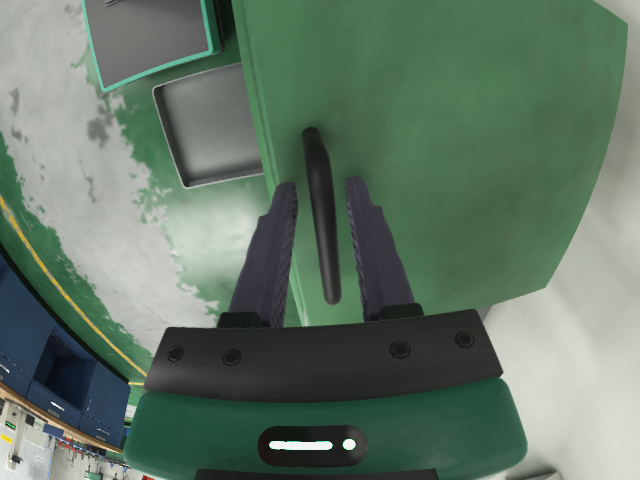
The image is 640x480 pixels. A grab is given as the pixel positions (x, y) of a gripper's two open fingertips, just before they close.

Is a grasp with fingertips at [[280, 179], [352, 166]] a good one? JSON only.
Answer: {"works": true}

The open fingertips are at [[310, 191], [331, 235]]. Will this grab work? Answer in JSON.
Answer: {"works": false, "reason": "too_narrow"}

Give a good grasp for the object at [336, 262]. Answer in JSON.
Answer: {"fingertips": [[293, 218], [349, 210]]}

